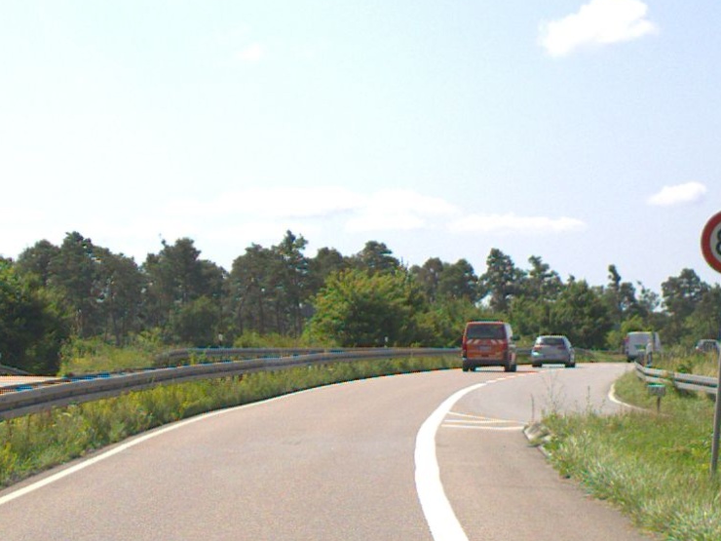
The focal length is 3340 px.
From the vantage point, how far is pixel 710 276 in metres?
29.9

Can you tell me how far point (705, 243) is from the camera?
30011mm

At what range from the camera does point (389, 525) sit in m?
25.6

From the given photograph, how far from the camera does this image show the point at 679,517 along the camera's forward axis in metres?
25.9

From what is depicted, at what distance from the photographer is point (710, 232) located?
98.8ft
